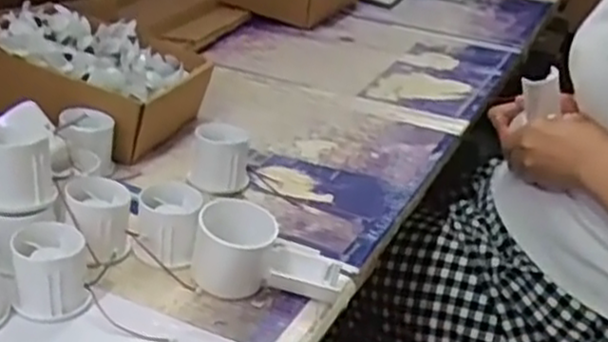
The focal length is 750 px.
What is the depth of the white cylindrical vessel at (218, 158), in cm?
71.2
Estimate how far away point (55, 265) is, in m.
0.513
